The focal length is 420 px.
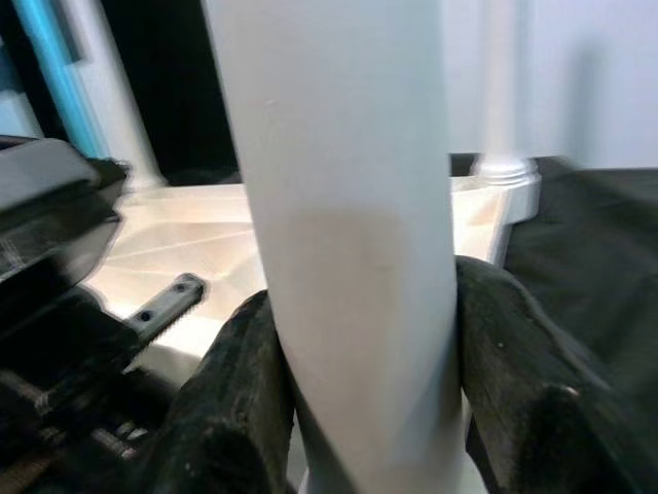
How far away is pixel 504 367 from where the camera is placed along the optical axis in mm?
61

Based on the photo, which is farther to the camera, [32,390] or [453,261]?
[32,390]

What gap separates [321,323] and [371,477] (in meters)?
0.033

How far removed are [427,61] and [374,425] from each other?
59mm

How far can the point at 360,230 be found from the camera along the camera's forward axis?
6.2 cm

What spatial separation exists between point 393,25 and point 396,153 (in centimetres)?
1.8

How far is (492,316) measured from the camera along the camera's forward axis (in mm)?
66

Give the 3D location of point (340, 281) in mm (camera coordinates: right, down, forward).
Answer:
(2, 6, 64)

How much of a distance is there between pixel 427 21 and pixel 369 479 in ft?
0.254

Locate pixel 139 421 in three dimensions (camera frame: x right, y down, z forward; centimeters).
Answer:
(-5.5, 5.2, 12.1)

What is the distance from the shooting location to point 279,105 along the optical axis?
6.0 cm

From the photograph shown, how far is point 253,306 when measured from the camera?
80 mm

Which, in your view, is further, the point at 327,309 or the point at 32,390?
the point at 32,390

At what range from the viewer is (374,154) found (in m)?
0.061

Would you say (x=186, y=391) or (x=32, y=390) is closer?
(x=186, y=391)

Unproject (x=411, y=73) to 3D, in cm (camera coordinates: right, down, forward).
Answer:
(1.2, -2.4, 6.0)

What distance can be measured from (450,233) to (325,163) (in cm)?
2.5

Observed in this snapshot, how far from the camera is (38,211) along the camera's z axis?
83 millimetres

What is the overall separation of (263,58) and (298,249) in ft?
0.092

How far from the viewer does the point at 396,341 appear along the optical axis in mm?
67

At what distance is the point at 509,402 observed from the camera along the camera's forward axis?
61mm
